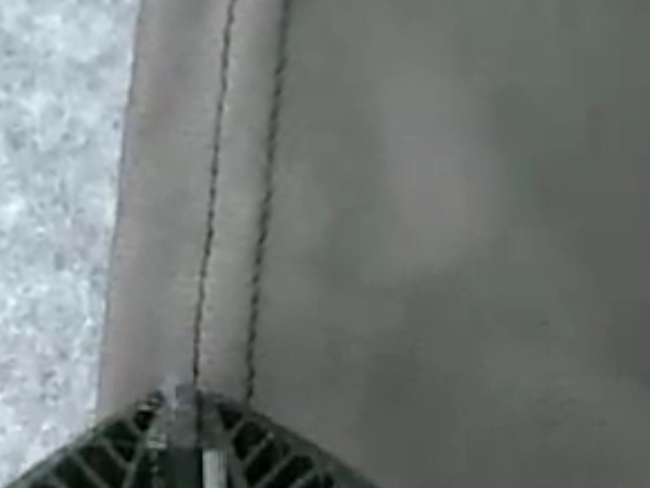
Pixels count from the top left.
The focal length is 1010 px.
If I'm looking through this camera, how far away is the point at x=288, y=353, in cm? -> I'd estimate 12 cm.
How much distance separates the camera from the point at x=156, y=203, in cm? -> Roughly 12 cm from the viewpoint.
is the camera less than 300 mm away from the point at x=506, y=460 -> yep
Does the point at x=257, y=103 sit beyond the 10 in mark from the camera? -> nope
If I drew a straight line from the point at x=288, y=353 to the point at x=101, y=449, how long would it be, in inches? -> Roughly 1 in.
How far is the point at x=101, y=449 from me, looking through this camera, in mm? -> 110 mm, roughly.
